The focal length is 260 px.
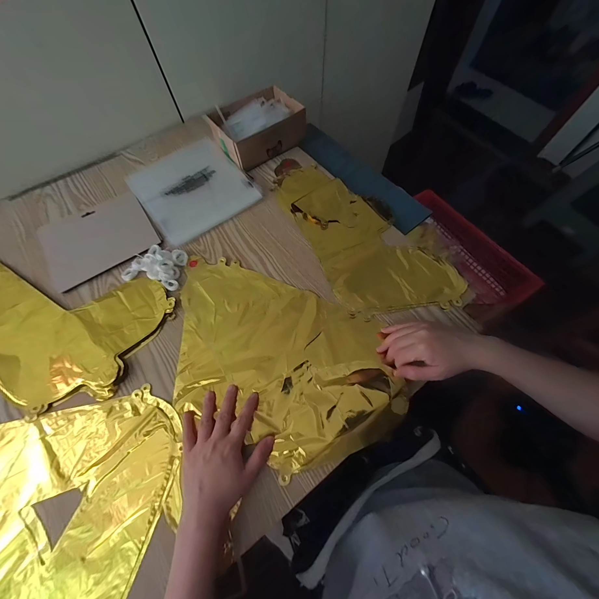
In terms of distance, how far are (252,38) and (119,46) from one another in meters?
0.477

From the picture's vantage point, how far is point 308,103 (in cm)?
91.1

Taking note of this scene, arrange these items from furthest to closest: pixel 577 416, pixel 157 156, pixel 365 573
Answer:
pixel 157 156
pixel 577 416
pixel 365 573

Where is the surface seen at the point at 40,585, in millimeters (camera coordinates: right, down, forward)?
(-306, 338, 304)

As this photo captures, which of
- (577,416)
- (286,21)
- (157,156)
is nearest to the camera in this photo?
(577,416)

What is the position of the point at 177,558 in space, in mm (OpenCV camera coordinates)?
(-127, 269, 267)

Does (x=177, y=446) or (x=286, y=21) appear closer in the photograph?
(x=177, y=446)

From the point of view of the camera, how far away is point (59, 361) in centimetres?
40.8

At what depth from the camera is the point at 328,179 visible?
55.2 centimetres

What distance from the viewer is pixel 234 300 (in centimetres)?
44.8

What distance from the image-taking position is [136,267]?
1.539 feet

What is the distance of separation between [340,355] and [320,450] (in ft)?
0.438

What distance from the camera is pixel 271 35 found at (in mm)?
788

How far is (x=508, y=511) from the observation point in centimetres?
22.7

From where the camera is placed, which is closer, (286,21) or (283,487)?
(283,487)

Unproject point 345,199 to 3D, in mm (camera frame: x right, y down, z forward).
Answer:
(96, -207, 532)

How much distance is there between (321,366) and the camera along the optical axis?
0.394 meters

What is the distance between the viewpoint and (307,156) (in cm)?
59.5

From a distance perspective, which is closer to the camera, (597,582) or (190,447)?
(597,582)

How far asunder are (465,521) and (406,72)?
137.1 cm

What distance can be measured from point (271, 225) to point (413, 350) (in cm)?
34.7

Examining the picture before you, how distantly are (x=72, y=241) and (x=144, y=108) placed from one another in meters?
0.347

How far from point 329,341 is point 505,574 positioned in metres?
0.282
